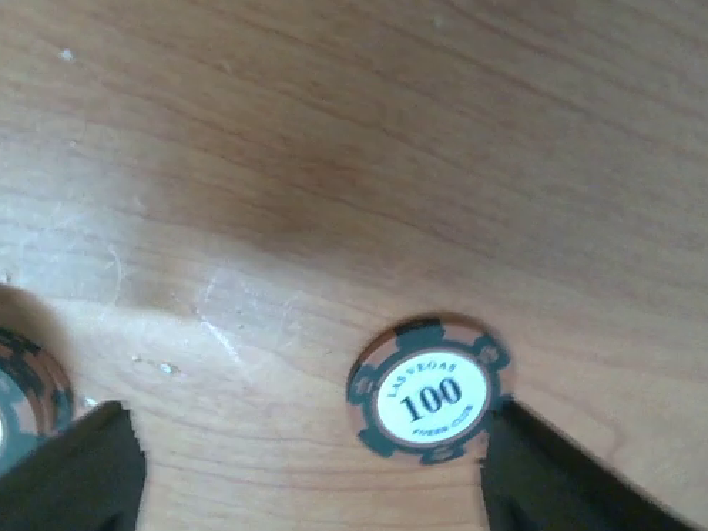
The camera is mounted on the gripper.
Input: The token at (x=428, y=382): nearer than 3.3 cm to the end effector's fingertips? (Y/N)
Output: N
